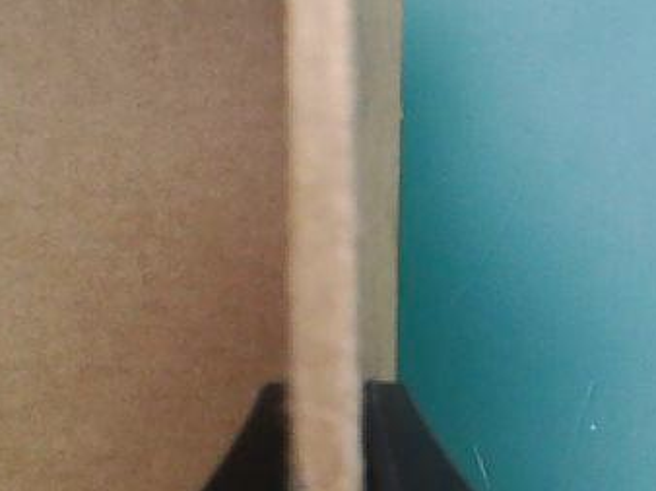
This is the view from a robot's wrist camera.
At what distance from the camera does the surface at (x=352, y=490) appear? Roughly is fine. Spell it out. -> Eighty-eight millimetres
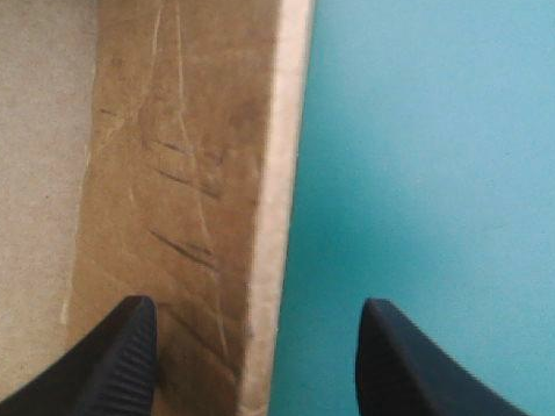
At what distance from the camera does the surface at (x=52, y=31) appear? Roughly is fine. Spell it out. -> One hundred ninety-five millimetres
